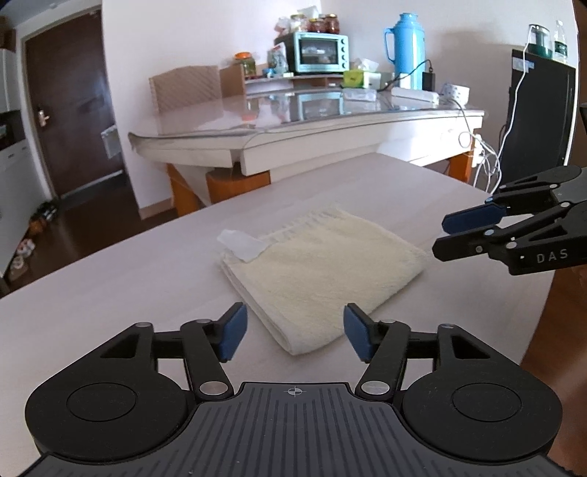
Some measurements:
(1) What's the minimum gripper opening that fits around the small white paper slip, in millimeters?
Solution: 23 millimeters
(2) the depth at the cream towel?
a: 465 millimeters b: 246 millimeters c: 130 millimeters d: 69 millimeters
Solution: b
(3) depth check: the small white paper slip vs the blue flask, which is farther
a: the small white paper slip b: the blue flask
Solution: b
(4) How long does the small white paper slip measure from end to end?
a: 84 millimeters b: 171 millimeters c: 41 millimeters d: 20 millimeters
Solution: c
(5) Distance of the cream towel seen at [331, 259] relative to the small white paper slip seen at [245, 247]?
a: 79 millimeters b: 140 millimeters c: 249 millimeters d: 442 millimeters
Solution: a
